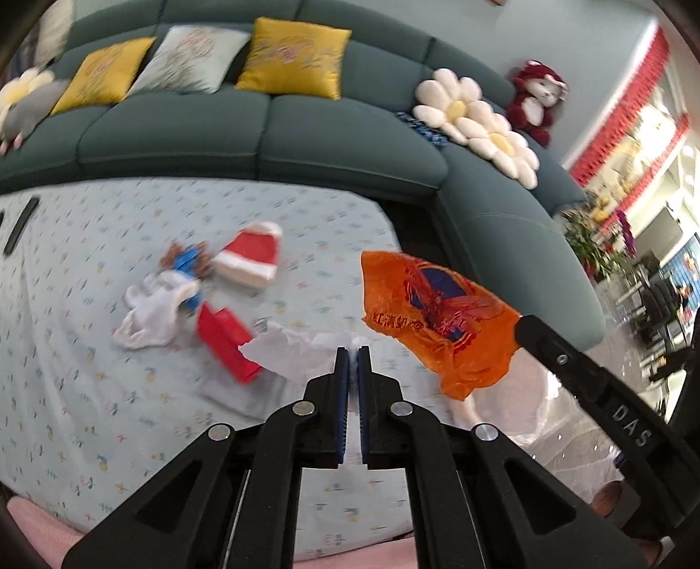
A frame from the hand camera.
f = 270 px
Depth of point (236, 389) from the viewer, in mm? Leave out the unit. 274
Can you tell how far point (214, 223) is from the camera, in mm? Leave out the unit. 395
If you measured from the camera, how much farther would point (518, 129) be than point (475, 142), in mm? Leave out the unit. 218
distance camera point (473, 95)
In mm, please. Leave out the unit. 1153
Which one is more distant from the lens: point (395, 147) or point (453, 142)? point (453, 142)
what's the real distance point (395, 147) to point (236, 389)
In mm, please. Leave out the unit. 913
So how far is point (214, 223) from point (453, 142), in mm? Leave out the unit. 1193
